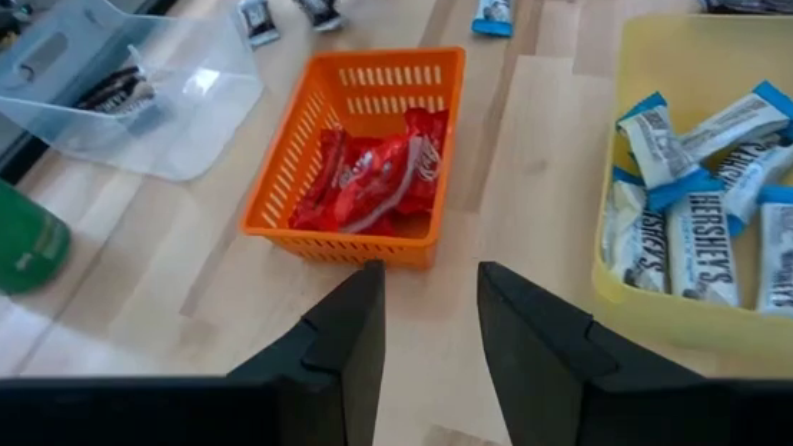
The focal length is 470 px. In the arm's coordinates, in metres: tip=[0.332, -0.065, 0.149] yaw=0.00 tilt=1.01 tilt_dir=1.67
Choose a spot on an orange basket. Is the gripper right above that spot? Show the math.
Orange basket: at (359, 87)
Going straight down, the gripper lands at: (459, 424)
Error right in the picture: about -0.053 m
Error up in the picture: about 0.226 m
Picture right, in the arm's axes = (cos(yaw), sin(yaw)) = (cos(0.00), sin(0.00)) = (1.000, 0.000)
Picture up, in the arm's axes = (-sin(yaw), cos(yaw)) = (0.000, 1.000)
Move = error right * picture right + error up * picture up = -0.053 * (1.000, 0.000) + 0.226 * (0.000, 1.000) = (-0.053, 0.226) m
Goal = tip + move = (0.332, -0.065) + (-0.053, 0.226) = (0.279, 0.161) m
Length of the move = sqrt((-0.053)^2 + 0.226^2) = 0.232 m
Lined up (within 0.02 m)? 0.232 >= 0.02, so no
